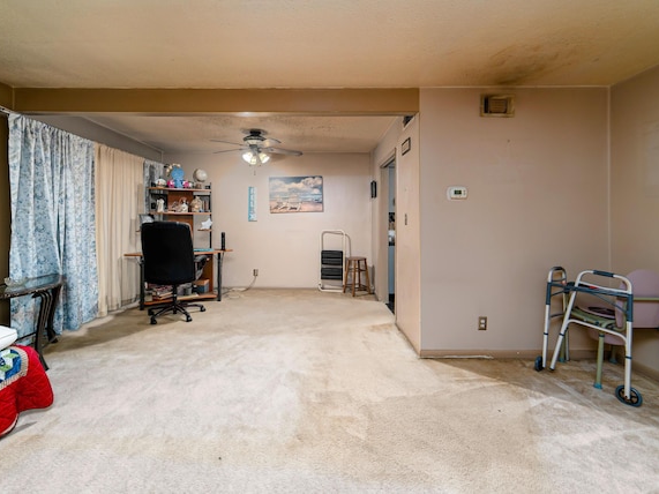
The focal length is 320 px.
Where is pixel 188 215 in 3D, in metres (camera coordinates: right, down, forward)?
(-2.31, -0.52, 5.19)

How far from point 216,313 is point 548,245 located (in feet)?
11.9

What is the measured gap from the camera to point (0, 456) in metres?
1.49

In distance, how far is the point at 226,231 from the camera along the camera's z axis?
5649mm

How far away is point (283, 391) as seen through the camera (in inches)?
83.9

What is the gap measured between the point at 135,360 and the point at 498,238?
10.4 ft

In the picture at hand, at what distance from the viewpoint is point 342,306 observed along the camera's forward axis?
176 inches

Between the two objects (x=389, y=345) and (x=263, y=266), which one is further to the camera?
(x=263, y=266)

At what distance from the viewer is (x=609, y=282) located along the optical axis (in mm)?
2694

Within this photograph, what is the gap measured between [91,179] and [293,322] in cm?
283

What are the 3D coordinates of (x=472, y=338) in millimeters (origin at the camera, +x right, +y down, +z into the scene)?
(1212, 781, 2759)

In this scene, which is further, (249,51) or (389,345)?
(389,345)

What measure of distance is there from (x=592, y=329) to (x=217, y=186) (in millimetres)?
5309

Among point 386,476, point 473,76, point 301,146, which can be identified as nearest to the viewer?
point 386,476

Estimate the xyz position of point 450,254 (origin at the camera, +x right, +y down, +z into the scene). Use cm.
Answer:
(102, 6, 273)

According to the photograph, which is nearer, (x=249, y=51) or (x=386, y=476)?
(x=386, y=476)

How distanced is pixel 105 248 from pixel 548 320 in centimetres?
475

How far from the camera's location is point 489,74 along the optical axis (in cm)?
247

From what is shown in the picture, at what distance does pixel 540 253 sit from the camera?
2737 mm

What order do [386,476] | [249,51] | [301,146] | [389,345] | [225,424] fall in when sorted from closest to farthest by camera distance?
[386,476]
[225,424]
[249,51]
[389,345]
[301,146]

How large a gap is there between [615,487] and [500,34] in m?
2.36

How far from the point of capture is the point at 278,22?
5.99ft

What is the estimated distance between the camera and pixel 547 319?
2.48 metres
